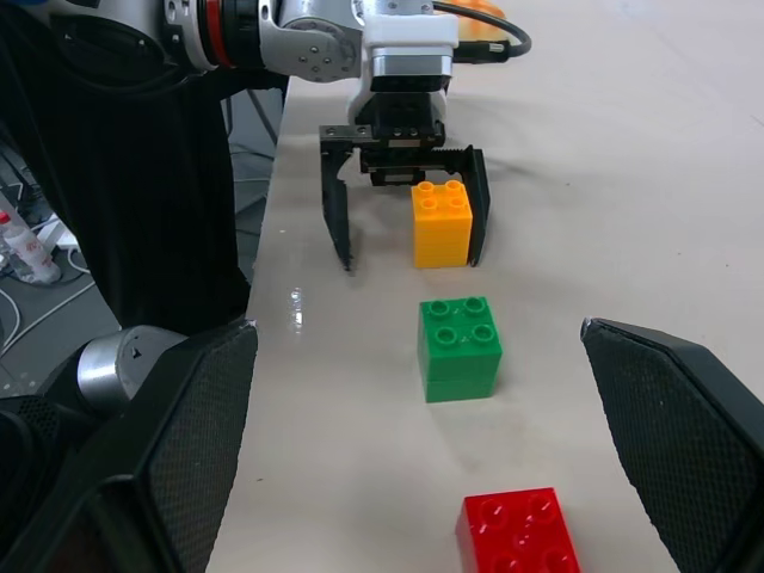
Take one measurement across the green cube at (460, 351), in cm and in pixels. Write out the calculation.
True span ≈ 4.5 cm
Endpoints: (455, 299), (465, 399)
Span in pixels = √((465 - 455)² + (399 - 299)²) = 100 px
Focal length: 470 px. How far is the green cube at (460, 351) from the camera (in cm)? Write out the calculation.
Distance = focal length · true span / span in pixels = 470 · 4.5 / 100 = 21.1 cm
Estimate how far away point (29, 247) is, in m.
1.138
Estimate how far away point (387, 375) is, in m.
0.227
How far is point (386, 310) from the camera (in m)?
0.252
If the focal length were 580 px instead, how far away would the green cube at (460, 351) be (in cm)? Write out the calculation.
Distance = focal length · true span / span in pixels = 580 · 4.5 / 100 = 26.1 cm
